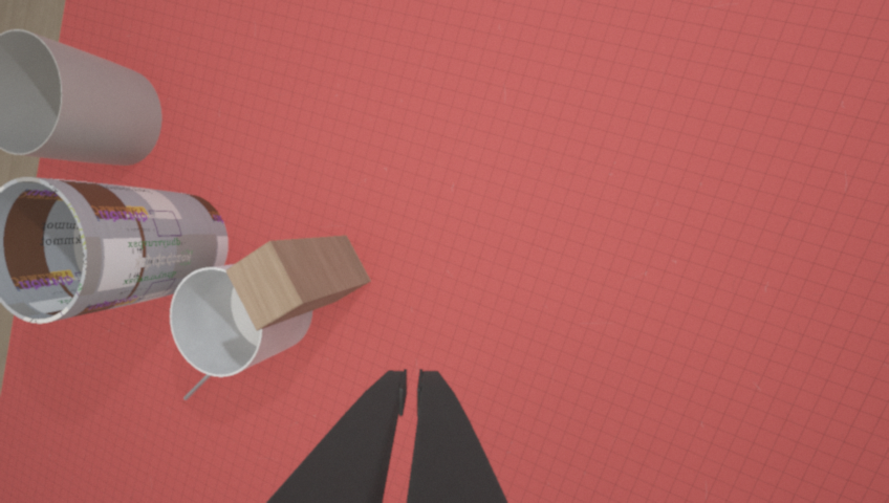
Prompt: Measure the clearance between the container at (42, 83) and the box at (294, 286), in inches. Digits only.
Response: 8.4

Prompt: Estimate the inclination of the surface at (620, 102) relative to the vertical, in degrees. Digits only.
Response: 90

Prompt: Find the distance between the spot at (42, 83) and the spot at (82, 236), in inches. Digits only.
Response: 9.7

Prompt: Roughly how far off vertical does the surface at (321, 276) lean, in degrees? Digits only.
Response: 0

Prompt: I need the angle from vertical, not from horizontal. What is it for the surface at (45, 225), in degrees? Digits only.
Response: 1

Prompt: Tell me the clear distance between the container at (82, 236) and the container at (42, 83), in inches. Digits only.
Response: 1.9

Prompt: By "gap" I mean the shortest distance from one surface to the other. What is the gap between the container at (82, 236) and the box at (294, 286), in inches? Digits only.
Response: 3.6

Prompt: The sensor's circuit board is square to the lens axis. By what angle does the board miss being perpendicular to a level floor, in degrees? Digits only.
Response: 74

